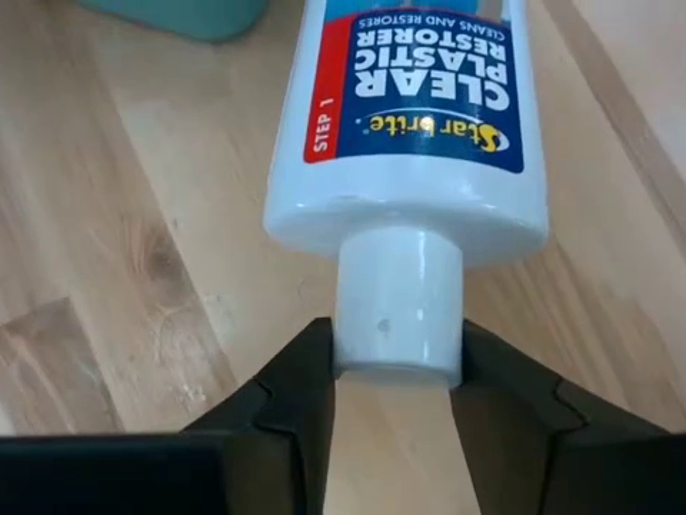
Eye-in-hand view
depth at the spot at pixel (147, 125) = 18.2 cm
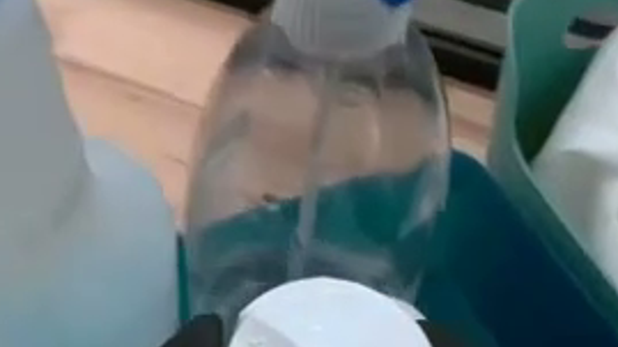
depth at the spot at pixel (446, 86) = 48.4 cm
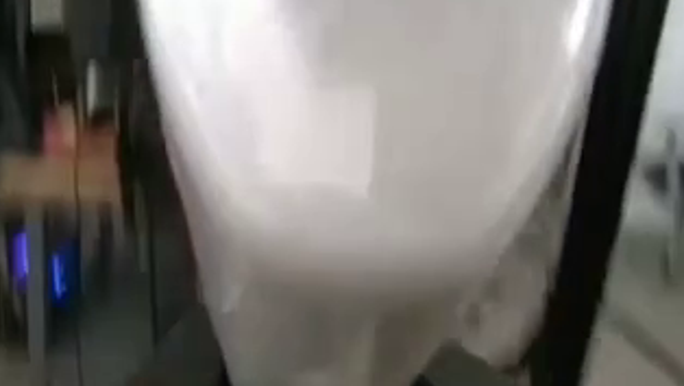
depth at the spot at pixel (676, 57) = 427.0 cm
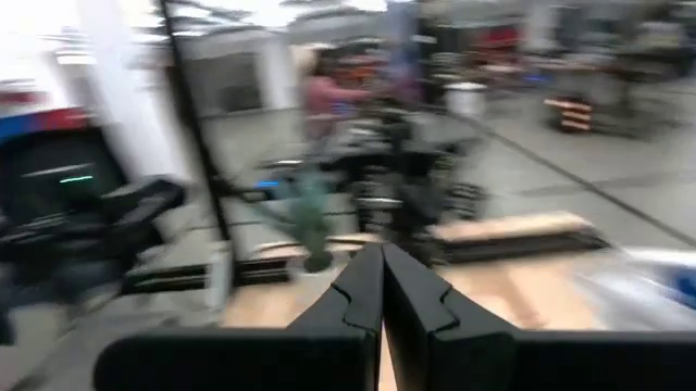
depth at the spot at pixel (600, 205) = 276.7 cm
